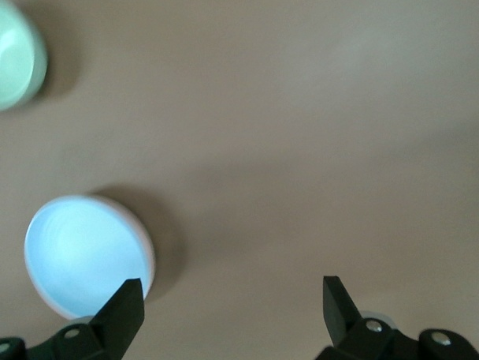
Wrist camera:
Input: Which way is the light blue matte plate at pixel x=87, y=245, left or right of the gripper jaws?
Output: Pretty sure it's left.
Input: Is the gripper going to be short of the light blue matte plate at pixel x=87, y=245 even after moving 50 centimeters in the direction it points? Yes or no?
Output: No
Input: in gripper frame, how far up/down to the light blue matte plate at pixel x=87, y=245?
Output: You'd move 8.0 centimeters down.
